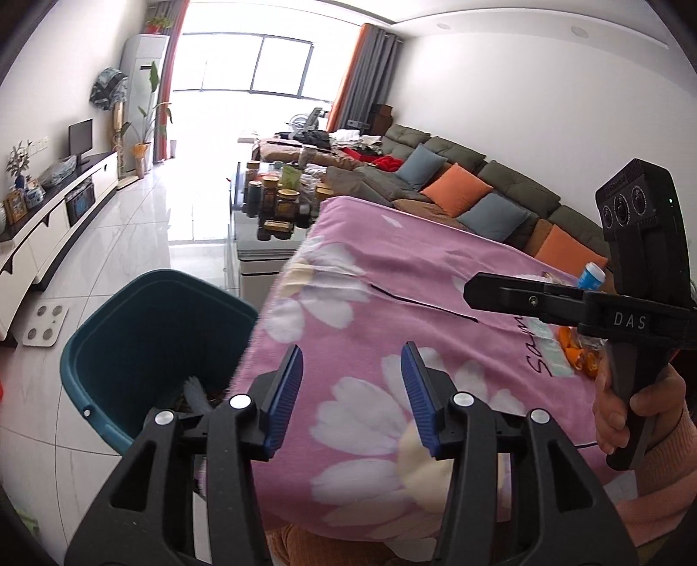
Query: Tell me the distance from the viewpoint to the spot at <382, 418>. In cm, please. Leave out the unit.
Result: 14
Query: What's the distance from my viewpoint to the spot at <455, 96> (cm)? Leave out the unit.
Result: 217
Query: Which of the spot at <203, 180> and the spot at <304, 422> is the camera farther from?
Result: spot at <203, 180>
